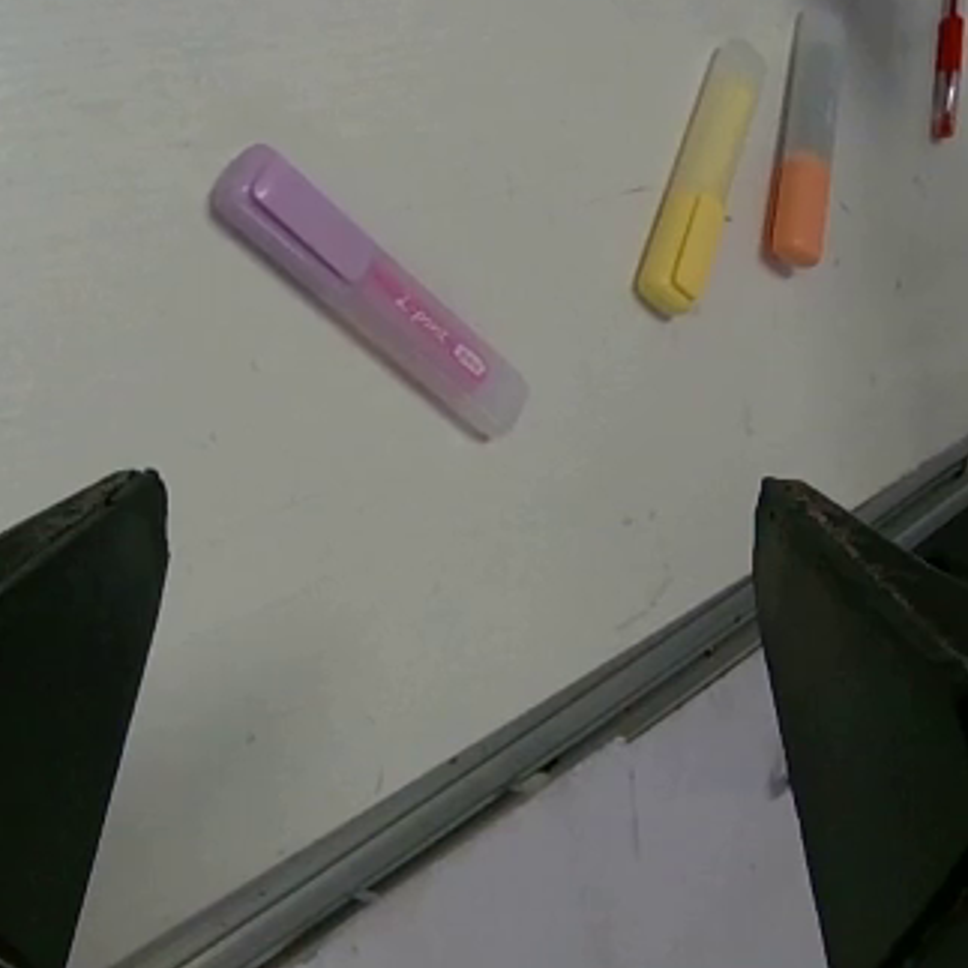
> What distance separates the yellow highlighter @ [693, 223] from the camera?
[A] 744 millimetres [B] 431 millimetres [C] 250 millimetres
[B] 431 millimetres
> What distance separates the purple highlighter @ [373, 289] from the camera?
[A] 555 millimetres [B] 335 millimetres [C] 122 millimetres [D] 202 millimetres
[B] 335 millimetres
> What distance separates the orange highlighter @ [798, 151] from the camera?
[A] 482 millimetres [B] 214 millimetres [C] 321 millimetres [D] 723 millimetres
[A] 482 millimetres
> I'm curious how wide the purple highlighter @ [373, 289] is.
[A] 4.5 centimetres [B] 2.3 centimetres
[B] 2.3 centimetres
